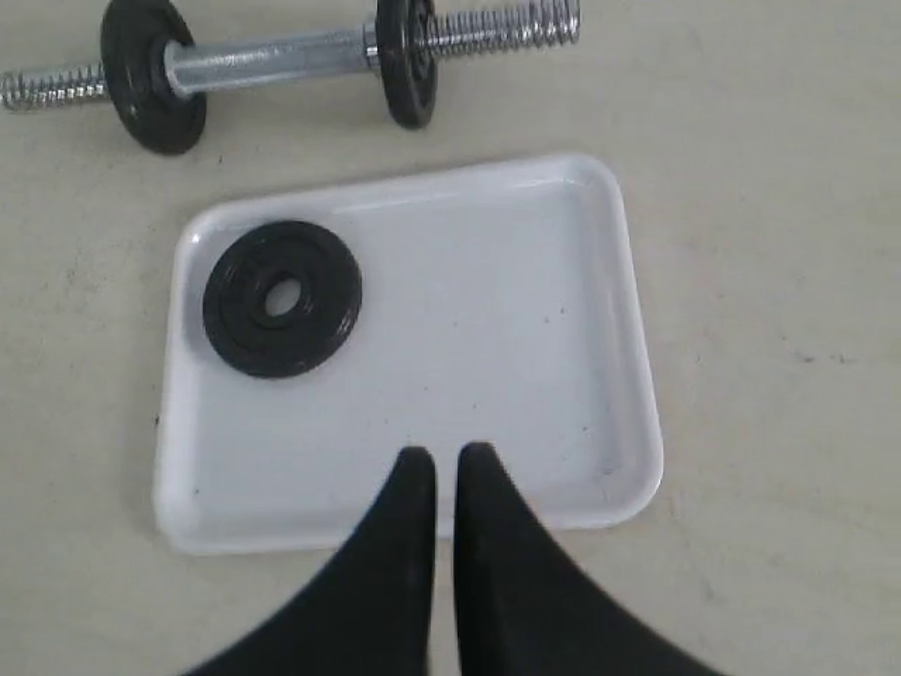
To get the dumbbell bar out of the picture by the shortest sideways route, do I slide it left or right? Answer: left
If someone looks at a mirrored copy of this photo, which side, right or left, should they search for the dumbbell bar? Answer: right
